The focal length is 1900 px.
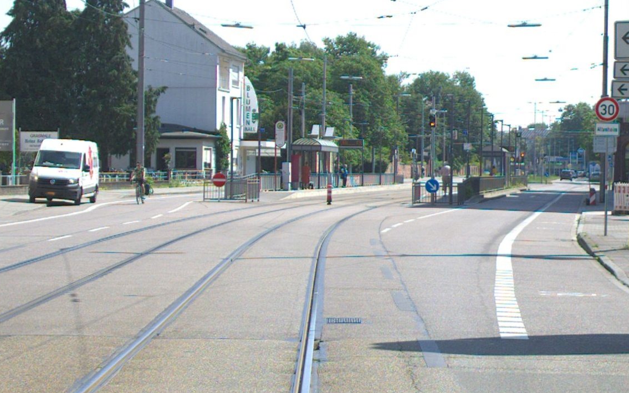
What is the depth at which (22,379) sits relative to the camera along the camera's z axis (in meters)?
13.1

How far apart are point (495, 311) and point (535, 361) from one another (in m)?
4.98

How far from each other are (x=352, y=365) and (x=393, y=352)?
1.00 metres

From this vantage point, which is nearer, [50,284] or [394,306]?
[394,306]

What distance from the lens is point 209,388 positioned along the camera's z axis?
12.8 metres

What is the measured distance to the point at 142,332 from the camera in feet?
55.6

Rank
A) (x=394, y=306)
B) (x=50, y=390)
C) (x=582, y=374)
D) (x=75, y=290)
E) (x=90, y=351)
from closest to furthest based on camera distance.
1. (x=50, y=390)
2. (x=582, y=374)
3. (x=90, y=351)
4. (x=394, y=306)
5. (x=75, y=290)

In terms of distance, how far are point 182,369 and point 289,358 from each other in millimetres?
1254

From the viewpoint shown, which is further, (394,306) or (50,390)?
(394,306)

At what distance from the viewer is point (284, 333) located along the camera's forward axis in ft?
56.3

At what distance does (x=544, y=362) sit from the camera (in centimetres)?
1481

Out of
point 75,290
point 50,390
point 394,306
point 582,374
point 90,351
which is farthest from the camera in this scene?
point 75,290

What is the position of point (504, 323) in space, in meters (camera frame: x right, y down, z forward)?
(1.86, 1.23, 18.55)

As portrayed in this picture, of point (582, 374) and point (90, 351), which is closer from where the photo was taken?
point (582, 374)

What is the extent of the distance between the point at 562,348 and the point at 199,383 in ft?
13.4

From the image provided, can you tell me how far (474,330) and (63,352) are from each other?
423 cm

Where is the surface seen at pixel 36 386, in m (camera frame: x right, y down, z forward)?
(-1.86, 1.25, 12.74)

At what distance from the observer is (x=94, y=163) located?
2944 inches

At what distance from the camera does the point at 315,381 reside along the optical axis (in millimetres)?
13592

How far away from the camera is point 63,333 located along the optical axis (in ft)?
54.8

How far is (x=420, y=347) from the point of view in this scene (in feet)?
52.3

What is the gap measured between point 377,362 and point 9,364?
2.79m

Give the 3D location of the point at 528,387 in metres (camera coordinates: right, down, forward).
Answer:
(1.49, 1.32, 13.17)
